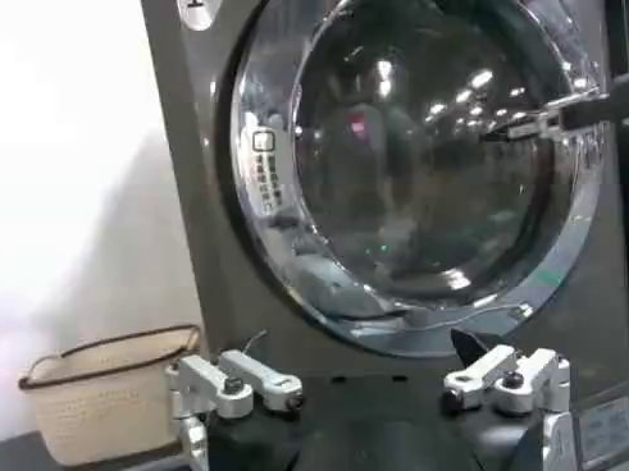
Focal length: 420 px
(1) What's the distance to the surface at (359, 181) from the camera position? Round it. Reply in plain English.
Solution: Maybe 59 centimeters.
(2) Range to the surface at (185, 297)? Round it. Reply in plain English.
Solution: Roughly 128 centimeters from the viewpoint.
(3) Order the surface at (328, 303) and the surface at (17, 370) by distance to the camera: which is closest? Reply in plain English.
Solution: It's the surface at (328, 303).
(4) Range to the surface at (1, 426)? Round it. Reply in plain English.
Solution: Roughly 117 centimeters.
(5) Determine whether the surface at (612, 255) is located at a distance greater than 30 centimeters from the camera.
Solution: yes
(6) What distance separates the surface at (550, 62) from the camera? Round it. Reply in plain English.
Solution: Roughly 58 centimeters.
